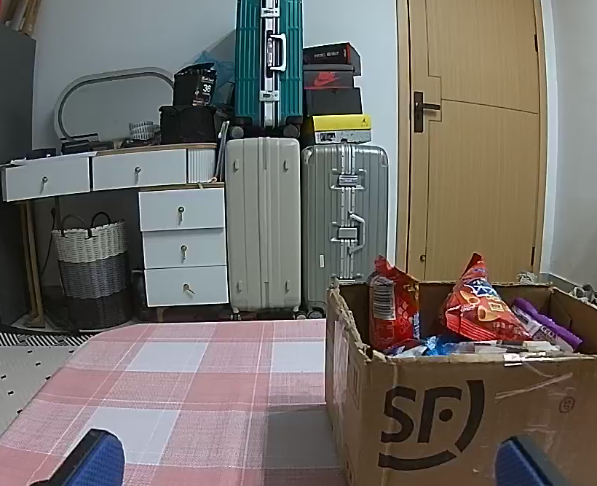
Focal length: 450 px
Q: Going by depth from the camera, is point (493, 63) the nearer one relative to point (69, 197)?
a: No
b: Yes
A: a: No
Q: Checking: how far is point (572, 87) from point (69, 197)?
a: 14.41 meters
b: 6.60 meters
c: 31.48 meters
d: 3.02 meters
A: d: 3.02 meters
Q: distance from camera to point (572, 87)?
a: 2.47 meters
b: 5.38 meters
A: a: 2.47 meters
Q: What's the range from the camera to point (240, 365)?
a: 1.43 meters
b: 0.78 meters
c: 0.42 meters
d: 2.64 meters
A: c: 0.42 meters
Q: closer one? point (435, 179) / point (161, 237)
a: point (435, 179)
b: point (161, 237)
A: b: point (161, 237)
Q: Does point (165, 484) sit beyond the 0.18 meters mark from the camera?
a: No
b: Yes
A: b: Yes
